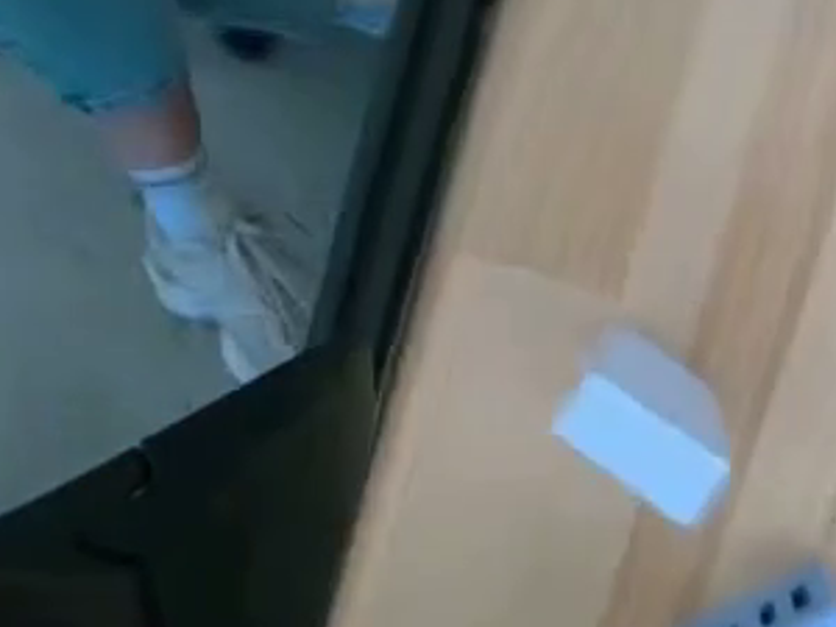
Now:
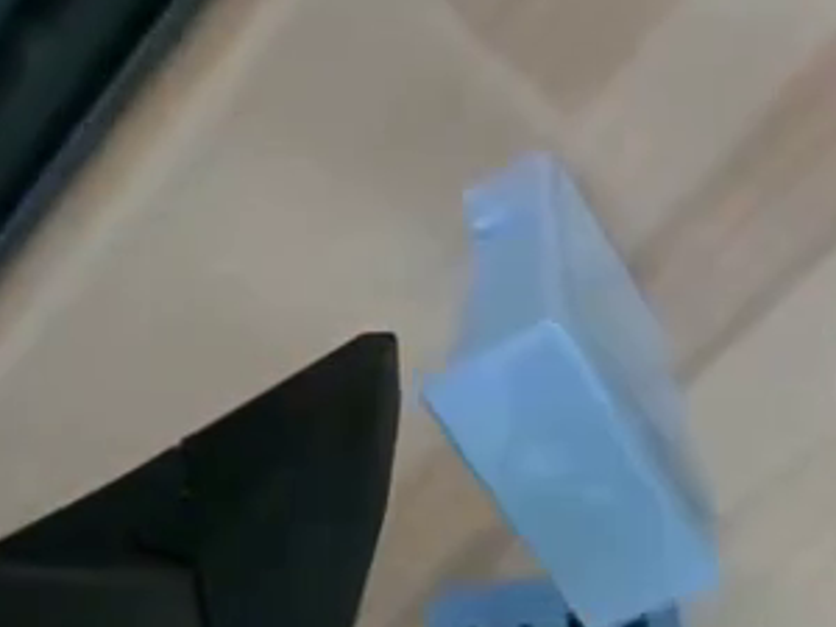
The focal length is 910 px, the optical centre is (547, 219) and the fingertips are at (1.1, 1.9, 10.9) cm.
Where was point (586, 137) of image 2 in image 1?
[631, 303]
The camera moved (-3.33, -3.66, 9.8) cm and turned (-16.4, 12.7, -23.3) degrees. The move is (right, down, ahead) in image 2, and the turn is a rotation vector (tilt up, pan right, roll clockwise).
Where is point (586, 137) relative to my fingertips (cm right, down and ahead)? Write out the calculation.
In image 1: (631, 303)
Lens distortion: small
Without the rotation = (631, 303) rotated by (16.4, -12.7, 23.3) degrees = (445, 32)
Parallax in x = 445 - 586 = -141 px
Pixels from centre = 445 - 547 = -102 px
Depth = (focal length * move right - pixels from centre * move ahead) / parallax = (910 * (-3.33) - (-102) * 9.8) / (-141) = (-3030.3 - (-999.6)) / (-141) = -2030.7 / (-141) = 14.4 cm
Right of the camera = (x - centre x) * depth / focal length = (586 - 547) * 14.4 / 910 = 0.6 cm
Down from the camera = (y - centre y) * depth / focal length = (137 - 219) * 14.4 / 910 = -1.3 cm
From the fingertips = (right, down, depth) - fingertips = (0.6, -1.3, 14.4) - (1.1, 1.9, 10.9) = (-0.5, -3.2, 3.5) cm
Between the fingers? no
